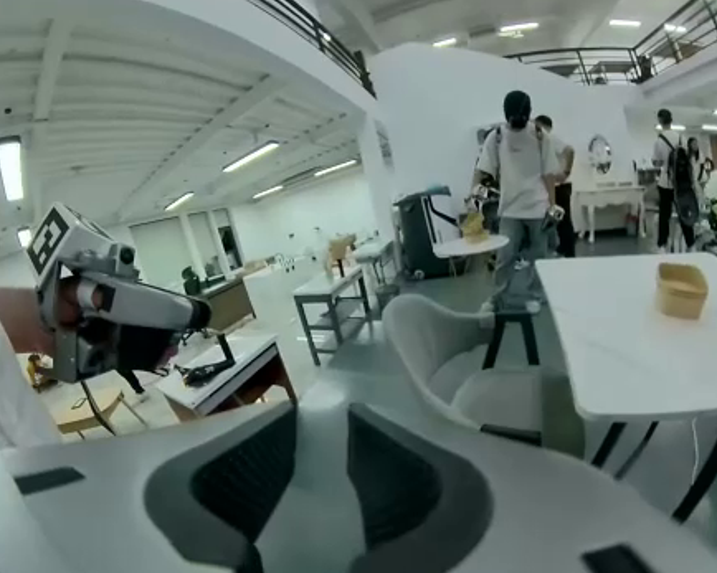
> please estimate depth for the spot at pixel (456,354)
0.80 m
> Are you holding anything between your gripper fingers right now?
No, nothing is there.
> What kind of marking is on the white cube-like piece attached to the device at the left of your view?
It has a black-and-white square marker pattern, like a fiducial tag.
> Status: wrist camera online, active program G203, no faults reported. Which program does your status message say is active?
The active program is G203.
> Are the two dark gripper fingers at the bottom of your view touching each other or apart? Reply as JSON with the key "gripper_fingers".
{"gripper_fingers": "apart"}
> Looking at this photo, what's the depth of point (142,80)?
1.21 m
